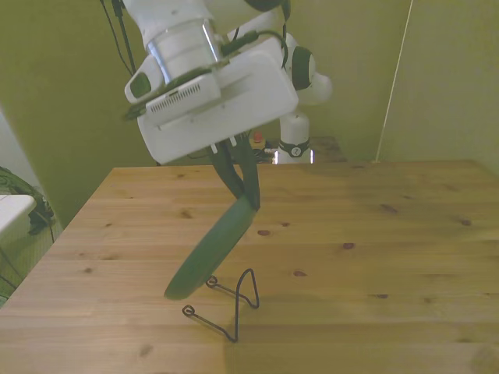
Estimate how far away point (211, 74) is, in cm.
33.8
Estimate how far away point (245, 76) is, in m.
0.33
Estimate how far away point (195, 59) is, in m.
0.32
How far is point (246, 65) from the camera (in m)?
0.32
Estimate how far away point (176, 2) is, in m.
0.31
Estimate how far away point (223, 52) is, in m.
0.34
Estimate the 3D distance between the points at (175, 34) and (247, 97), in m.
0.10
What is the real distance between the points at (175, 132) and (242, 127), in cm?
8.9
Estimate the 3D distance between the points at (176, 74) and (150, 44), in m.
0.04
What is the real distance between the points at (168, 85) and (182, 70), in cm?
2.5
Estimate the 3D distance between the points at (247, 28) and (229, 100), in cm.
30.0
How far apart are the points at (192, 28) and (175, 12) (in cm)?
2.3
